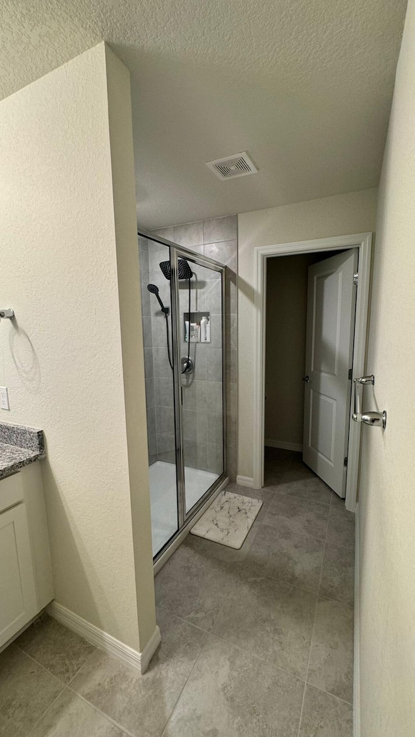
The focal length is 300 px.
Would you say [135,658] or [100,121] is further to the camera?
[135,658]

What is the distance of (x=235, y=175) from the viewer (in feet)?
5.88

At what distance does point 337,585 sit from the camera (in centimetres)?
168

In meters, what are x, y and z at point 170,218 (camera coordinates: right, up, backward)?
(-0.31, 1.24, -2.48)

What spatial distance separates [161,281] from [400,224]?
1.54m

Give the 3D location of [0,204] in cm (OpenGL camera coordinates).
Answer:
(-87, 69, -127)

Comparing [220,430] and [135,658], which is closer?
[135,658]

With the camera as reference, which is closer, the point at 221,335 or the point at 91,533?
the point at 91,533

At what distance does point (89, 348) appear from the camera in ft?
3.74

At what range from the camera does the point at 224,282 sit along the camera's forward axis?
2.53m

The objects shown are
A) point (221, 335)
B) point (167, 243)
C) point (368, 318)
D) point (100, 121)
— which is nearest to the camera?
point (100, 121)

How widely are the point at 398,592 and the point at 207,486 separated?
2141 mm

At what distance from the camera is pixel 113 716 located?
1.13 metres

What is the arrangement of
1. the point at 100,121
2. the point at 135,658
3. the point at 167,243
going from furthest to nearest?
the point at 167,243 → the point at 135,658 → the point at 100,121

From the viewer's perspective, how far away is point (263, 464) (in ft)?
9.04

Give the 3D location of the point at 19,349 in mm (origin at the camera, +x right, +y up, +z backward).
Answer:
(-836, 85, -1335)

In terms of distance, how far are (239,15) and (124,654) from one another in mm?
2369

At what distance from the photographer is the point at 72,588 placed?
1.42m

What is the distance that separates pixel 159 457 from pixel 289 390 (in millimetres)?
1780

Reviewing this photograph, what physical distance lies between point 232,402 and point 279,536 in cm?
107

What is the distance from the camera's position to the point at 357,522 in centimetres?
203

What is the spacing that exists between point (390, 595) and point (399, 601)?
0.35 ft

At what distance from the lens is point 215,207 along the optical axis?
7.41 feet
